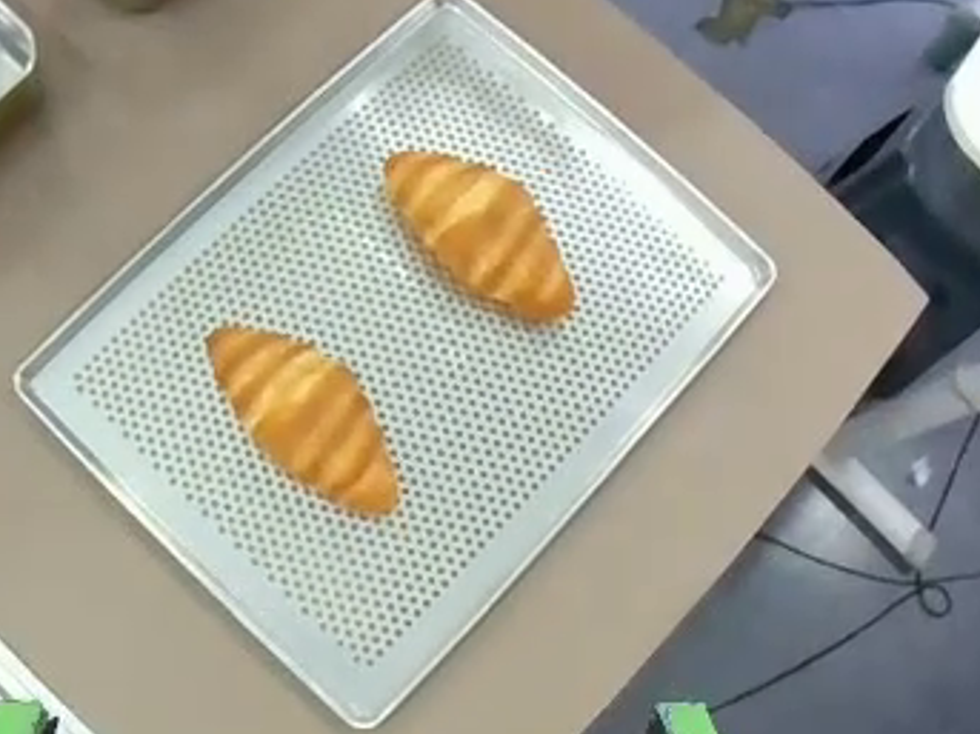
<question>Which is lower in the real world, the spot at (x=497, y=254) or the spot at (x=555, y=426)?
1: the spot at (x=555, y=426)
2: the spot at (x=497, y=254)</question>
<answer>1</answer>
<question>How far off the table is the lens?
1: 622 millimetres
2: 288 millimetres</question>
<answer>1</answer>
